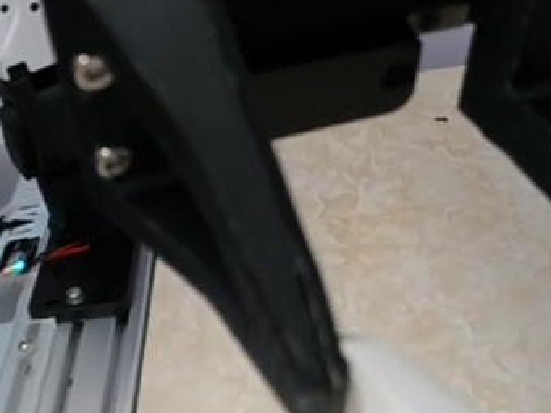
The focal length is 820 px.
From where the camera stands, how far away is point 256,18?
0.150 meters

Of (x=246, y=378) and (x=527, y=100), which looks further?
(x=246, y=378)

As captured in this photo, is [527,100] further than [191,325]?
No

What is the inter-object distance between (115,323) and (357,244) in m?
0.167

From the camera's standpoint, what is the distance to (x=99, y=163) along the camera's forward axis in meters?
0.139

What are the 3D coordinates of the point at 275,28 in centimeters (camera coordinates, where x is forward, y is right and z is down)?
(15.3, 0.0, -3.3)

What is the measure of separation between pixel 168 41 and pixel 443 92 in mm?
617

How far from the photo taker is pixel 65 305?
0.524m

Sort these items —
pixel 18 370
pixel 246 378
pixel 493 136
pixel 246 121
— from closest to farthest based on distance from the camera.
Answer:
pixel 246 121, pixel 493 136, pixel 246 378, pixel 18 370

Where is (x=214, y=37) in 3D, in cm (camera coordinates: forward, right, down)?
(10.2, -0.8, -2.1)

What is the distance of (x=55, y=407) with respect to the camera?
1.522 ft

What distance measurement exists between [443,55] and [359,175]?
218mm

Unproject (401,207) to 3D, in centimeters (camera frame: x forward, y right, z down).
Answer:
(57.3, 8.8, 0.1)

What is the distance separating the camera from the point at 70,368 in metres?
0.493

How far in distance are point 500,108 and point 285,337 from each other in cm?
8.7

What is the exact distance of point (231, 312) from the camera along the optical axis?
0.116m

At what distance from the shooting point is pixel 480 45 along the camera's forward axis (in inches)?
6.38

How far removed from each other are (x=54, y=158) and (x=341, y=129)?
10.00 inches

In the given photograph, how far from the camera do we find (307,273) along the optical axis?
3.77 inches

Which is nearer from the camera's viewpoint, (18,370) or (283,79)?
(283,79)

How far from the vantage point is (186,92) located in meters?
0.100

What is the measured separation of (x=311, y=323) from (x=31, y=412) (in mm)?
410

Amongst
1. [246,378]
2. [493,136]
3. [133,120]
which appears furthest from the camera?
[246,378]
